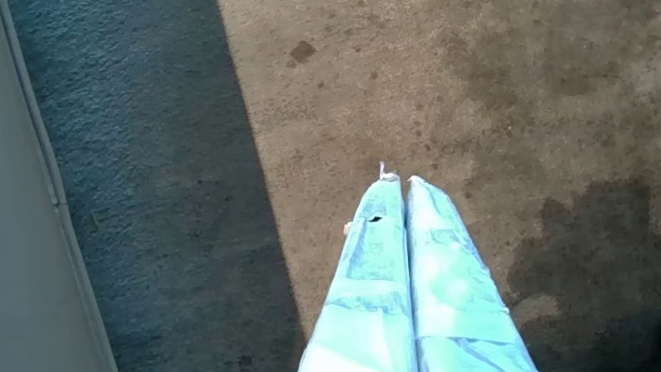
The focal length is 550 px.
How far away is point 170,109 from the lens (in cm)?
57.9

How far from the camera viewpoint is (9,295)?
0.331 meters

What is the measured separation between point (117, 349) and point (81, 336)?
0.213m

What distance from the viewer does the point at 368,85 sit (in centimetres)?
56.2

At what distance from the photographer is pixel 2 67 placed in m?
0.400

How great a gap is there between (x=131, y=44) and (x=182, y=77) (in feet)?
0.200

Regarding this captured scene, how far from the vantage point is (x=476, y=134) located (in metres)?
0.557

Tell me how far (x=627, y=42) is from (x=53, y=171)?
0.537 m

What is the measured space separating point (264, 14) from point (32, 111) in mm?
241

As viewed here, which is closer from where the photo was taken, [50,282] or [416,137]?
[50,282]

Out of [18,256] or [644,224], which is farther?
[644,224]

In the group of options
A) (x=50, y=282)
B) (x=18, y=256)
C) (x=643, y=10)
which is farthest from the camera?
(x=643, y=10)

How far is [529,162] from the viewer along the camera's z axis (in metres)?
0.555

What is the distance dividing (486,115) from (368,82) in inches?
4.89

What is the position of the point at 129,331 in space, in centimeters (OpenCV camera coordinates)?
(-22.0, 16.1, 59.8)

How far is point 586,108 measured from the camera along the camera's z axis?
0.547 m

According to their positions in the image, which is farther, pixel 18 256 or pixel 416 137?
pixel 416 137

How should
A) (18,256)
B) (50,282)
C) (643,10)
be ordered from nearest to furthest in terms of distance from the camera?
(18,256)
(50,282)
(643,10)

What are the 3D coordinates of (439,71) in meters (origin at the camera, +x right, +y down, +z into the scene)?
(0.111, -0.114, 0.556)

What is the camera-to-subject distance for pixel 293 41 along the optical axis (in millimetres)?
565

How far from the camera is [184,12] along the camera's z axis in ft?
1.873

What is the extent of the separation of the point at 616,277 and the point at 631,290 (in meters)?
0.022

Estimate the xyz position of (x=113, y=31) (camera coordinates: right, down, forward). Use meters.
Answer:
(-0.221, -0.156, 0.577)
